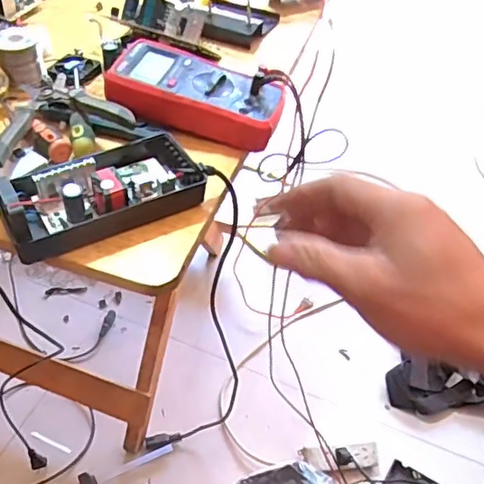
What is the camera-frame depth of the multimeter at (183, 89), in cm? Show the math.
Opposite edges: (106, 70), (276, 127)
Real size parallel to the image plane ≈ 18.9 cm
Size in the image = √((276 − 106)² + (127 − 70)²) = 179 px
Focal length ≈ 550 px
Depth = focal length × real size / size in the image = 550 × 18.9 / 179 = 58.1 cm
